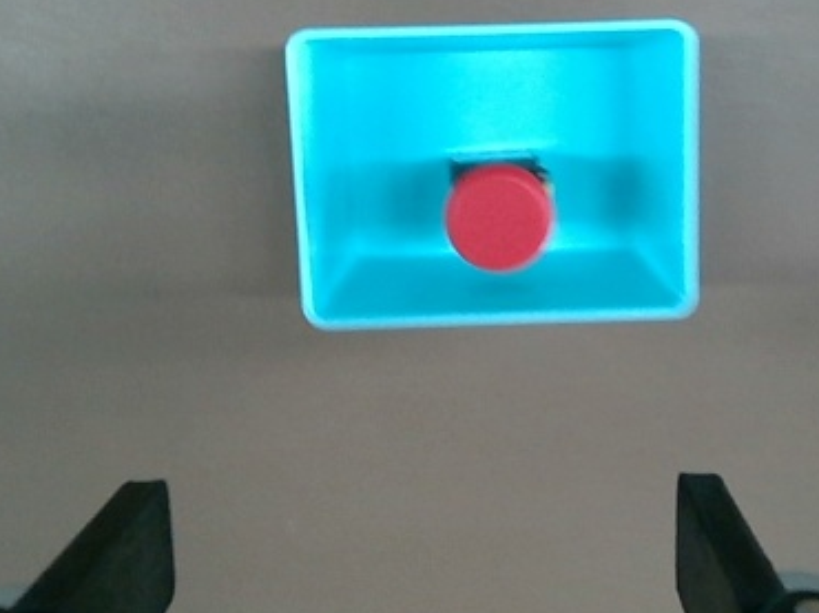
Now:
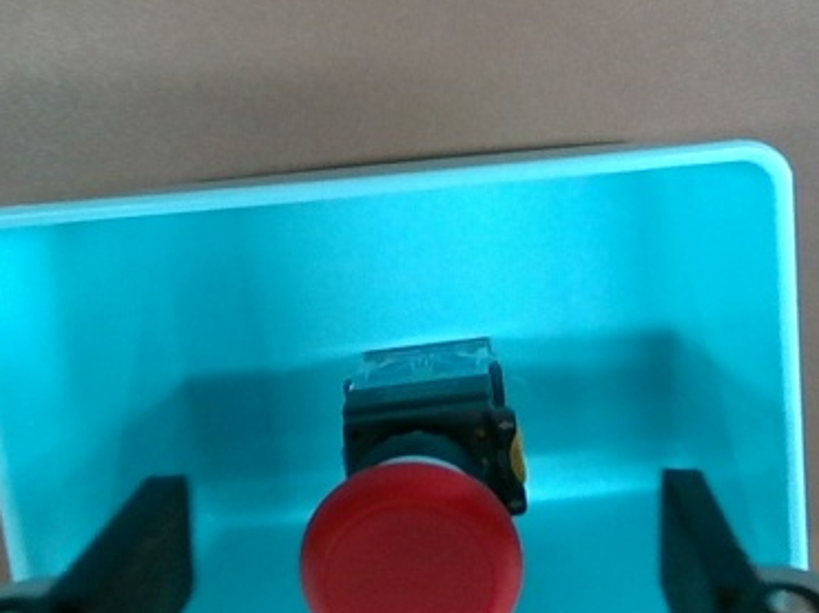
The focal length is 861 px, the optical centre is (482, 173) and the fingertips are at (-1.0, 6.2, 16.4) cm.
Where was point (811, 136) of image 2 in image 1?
[719, 41]
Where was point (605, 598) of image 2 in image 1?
[590, 285]
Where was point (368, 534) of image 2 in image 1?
[477, 194]
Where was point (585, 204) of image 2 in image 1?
[589, 74]
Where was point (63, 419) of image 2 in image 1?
[319, 155]
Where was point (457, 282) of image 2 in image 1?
[515, 115]
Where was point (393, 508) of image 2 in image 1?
[491, 181]
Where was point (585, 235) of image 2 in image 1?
[588, 93]
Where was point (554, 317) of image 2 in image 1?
[568, 142]
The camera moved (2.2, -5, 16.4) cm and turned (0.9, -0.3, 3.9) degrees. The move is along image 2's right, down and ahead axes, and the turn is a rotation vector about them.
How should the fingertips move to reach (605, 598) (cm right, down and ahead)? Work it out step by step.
Same point in image 1: (590, 285)
Lens distortion: small
With the camera's turn undone = (590, 285) rotated by (-0.9, 0.3, -3.9) degrees = (603, 291)
Shift in y = 291 - 598 = -307 px
Pixels from centre = 291 - 173 = 118 px
Depth = (focal length * move down - pixels from centre * move ahead) / shift = (861 * (-5) - 118 * 16.4) / (-307) = (-4305 - 1935.2) / (-307) = -6240.2 / (-307) = 20.3 cm
Right of the camera = (x - centre x) * depth / focal length = (605 - 482) * 20.3 / 861 = 2.9 cm
Down from the camera = (y - centre y) * depth / focal length = (598 - 173) * 20.3 / 861 = 10.0 cm
Offset = (right, down, depth) - fingertips = (2.9, 10.0, 20.3) - (-1.0, 6.2, 16.4) = (3.9, 3.8, 3.9) cm
Would closing now pinch that exact spot? no
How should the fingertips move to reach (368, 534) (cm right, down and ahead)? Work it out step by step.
Same point in image 1: (477, 194)
Lens distortion: small
With the camera's turn undone = (477, 194) rotated by (-0.9, 0.3, -3.9) degrees = (483, 208)
Shift in y = 208 - 534 = -326 px
Pixels from centre = 208 - 173 = 35 px
Depth = (focal length * move down - pixels from centre * move ahead) / shift = (861 * (-5) - 35 * 16.4) / (-326) = (-4305 - 574) / (-326) = -4879 / (-326) = 15.0 cm
Right of the camera = (x - centre x) * depth / focal length = (368 - 482) * 15.0 / 861 = -2.0 cm
Down from the camera = (y - centre y) * depth / focal length = (534 - 173) * 15.0 / 861 = 6.3 cm
Offset = (right, down, depth) - fingertips = (-2.0, 6.3, 15.0) - (-1.0, 6.2, 16.4) = (-1.0, 0.1, -1.4) cm
Would closing now pinch that exact spot? yes
